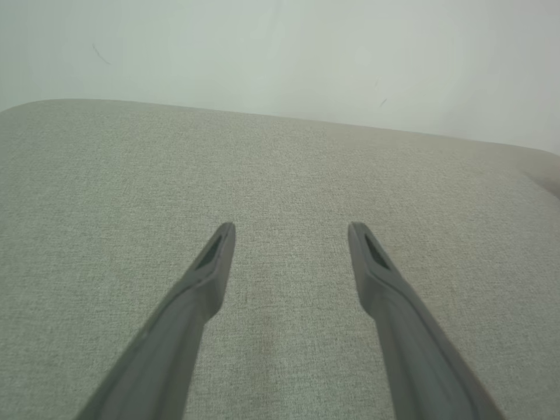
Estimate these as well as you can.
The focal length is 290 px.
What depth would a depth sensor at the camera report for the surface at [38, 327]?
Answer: 169mm.
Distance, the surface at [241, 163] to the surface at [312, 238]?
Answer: 122mm.
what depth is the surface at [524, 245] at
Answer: 286mm.
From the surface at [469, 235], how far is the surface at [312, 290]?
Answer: 186mm.
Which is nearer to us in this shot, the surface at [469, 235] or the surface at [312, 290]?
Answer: The surface at [312, 290].
